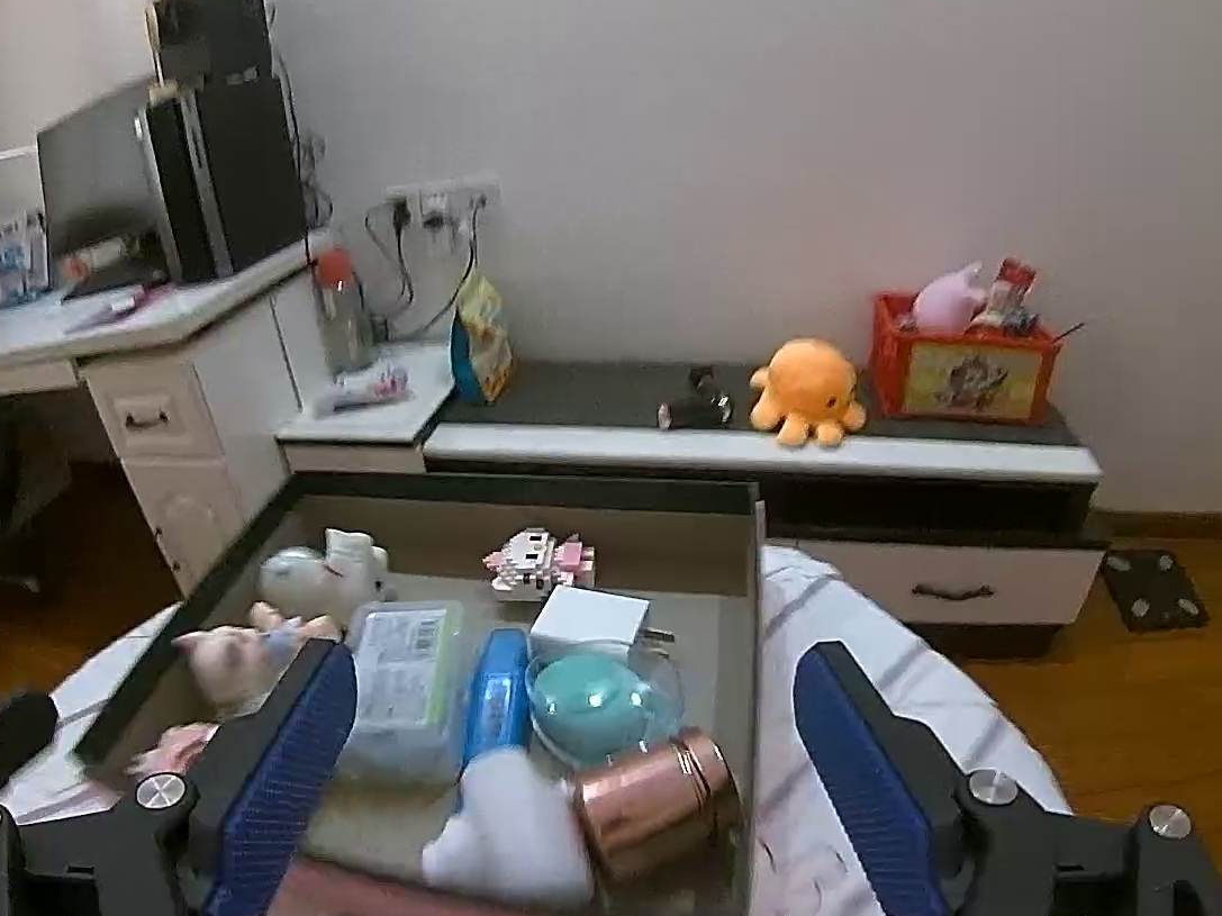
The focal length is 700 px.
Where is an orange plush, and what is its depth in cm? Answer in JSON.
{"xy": [806, 388], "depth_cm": 104.5}
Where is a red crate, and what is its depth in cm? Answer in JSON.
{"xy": [975, 378], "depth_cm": 103.9}
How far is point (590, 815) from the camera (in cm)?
21.6
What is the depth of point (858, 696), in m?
0.094
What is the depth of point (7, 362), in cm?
107.7
